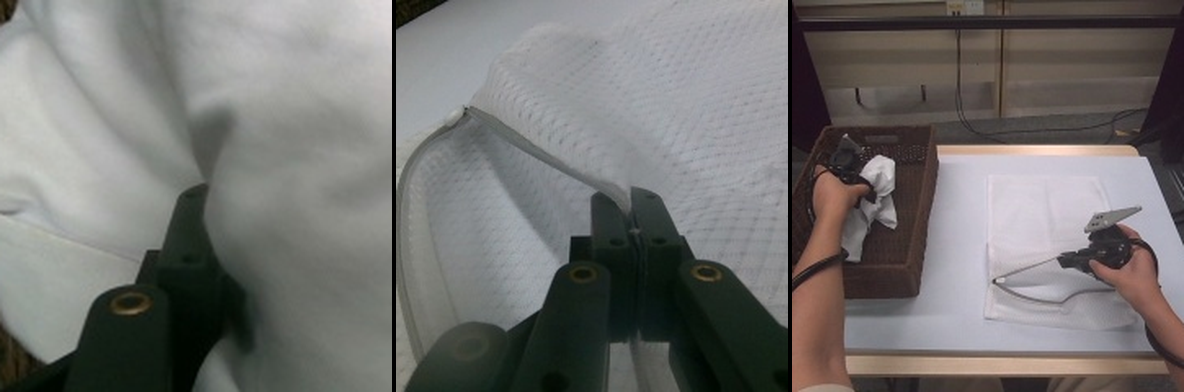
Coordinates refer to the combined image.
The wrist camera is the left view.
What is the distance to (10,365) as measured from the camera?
0.151 metres

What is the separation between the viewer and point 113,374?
0.203 ft

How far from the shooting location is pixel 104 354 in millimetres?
66

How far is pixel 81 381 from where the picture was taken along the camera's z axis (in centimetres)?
6.1

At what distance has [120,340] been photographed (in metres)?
0.068

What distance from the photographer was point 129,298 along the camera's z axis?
79 mm
